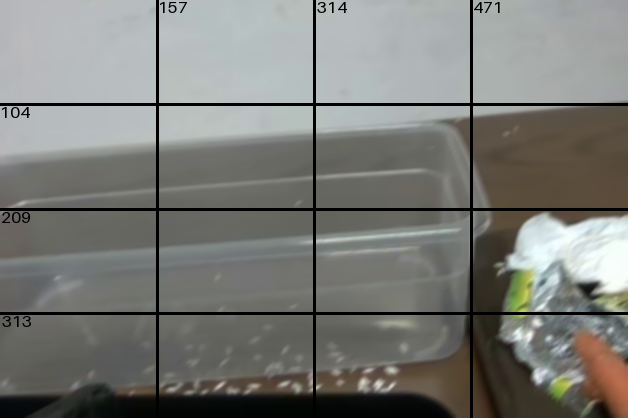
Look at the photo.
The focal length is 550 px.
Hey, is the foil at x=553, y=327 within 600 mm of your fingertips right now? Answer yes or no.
yes
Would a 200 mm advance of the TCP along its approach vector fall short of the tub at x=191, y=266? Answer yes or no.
no
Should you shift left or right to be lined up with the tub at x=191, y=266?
That's left.
